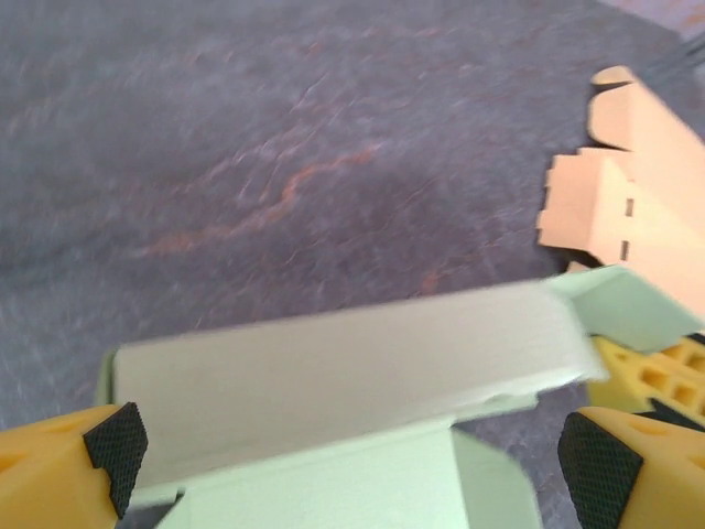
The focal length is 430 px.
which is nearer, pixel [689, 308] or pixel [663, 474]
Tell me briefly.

It's pixel [663, 474].

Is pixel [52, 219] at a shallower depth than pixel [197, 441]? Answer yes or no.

no

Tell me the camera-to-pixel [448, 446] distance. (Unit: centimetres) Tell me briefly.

Its depth is about 23.6cm.

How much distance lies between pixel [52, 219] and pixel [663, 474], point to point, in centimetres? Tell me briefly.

I get 24.4cm.

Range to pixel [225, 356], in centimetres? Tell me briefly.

Pixel [225, 356] sits about 13.0cm away.

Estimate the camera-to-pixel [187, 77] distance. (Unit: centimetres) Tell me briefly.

26.0cm or so.

